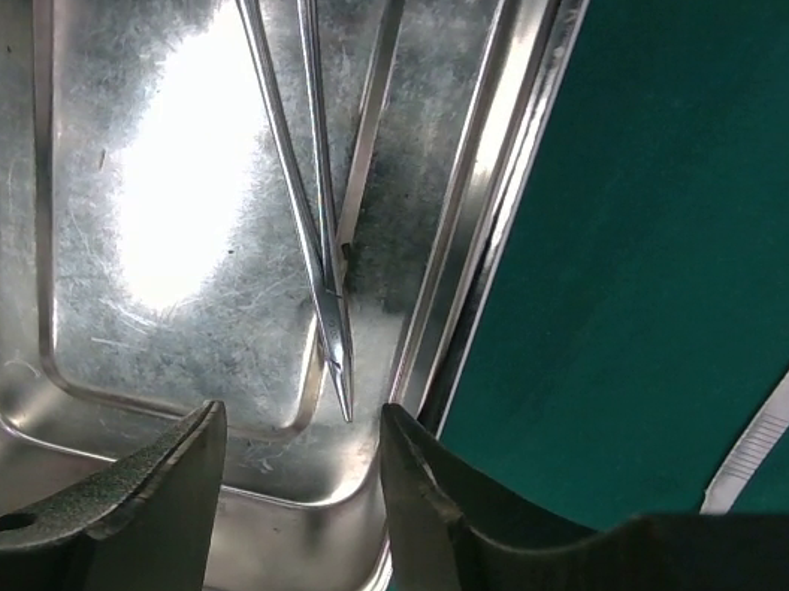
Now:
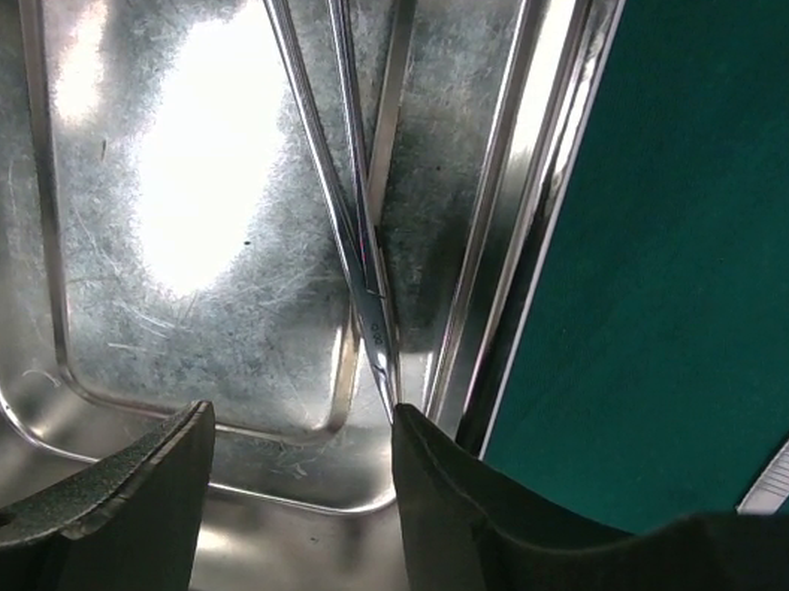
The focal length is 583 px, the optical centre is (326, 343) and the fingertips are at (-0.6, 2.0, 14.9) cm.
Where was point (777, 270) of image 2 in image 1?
[730, 276]
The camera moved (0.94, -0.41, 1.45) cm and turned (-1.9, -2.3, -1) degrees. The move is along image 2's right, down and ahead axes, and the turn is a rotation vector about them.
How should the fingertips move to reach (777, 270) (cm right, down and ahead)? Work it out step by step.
Match in image 1: (730, 276)
Lens distortion: small
Without the rotation = (730, 276) rotated by (1.9, 2.3, 1) degrees = (769, 262)
Shift in x = 769 − 777 = -8 px, too small to triangulate
Estimated depth ≈ 14.1 cm
Right of the camera ≈ 11.1 cm
Down from the camera ≈ -1.8 cm
From the fingertips = (right, down, depth) − fingertips = (11.1, -1.8, 14.1) − (-0.6, 2.0, 14.9) = (11.7, -3.8, -0.8) cm
Between the fingers? no
